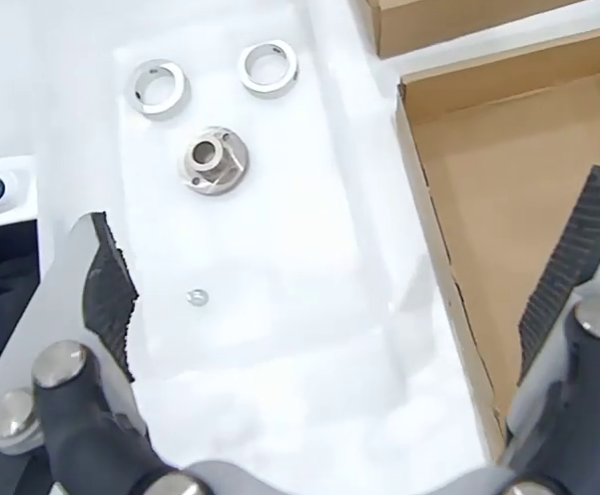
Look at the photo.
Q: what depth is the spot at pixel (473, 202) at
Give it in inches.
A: 13.9 inches.
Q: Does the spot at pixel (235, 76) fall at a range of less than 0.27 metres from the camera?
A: no
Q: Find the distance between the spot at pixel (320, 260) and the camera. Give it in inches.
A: Roughly 14.7 inches from the viewpoint.
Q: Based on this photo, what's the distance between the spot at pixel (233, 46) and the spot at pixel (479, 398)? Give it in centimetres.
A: 33.9 centimetres
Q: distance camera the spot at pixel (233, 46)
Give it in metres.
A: It's 0.410 metres away.
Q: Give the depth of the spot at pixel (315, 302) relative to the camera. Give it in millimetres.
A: Approximately 369 millimetres.
